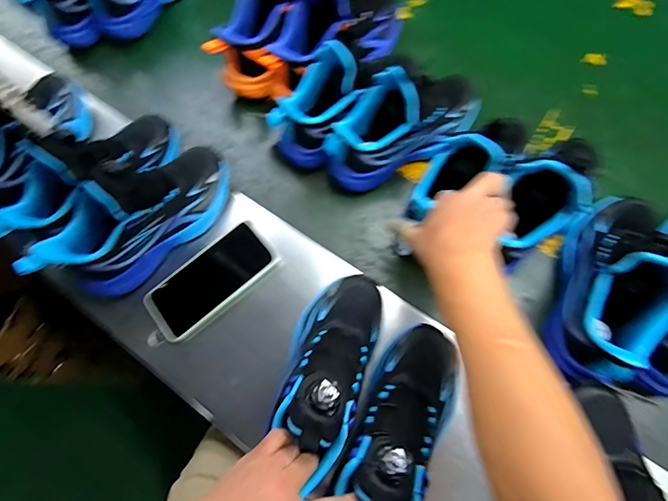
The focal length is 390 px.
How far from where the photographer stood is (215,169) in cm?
49.9

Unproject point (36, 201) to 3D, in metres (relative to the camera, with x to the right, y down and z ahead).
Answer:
(-0.366, -0.060, 0.473)

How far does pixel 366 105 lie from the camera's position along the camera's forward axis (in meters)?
0.481

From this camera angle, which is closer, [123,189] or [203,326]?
[123,189]

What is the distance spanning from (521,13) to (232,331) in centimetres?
66.0

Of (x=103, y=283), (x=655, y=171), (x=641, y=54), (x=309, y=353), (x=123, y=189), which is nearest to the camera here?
(x=309, y=353)

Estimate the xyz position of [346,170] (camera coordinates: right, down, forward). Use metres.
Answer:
(0.016, -0.105, 0.509)

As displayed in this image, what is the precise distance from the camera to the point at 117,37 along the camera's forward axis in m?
0.648

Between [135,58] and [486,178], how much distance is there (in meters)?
0.619

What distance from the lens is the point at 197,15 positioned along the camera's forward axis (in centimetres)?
68.7

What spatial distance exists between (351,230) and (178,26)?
48.7 centimetres

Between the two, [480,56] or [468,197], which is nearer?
[468,197]

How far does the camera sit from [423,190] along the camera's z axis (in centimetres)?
45.1

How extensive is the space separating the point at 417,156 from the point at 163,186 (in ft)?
1.069

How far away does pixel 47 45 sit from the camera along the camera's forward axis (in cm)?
69.0

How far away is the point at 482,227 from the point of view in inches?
13.60

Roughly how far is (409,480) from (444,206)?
245 millimetres

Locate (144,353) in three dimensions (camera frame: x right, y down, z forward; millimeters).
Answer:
(-229, 125, 467)

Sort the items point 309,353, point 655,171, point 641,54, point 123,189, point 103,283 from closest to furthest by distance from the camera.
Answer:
point 309,353, point 123,189, point 103,283, point 655,171, point 641,54

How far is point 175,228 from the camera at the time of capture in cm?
47.8

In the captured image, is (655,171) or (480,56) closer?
(655,171)

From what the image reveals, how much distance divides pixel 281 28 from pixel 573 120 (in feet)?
1.399

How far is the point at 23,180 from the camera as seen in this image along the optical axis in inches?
19.62
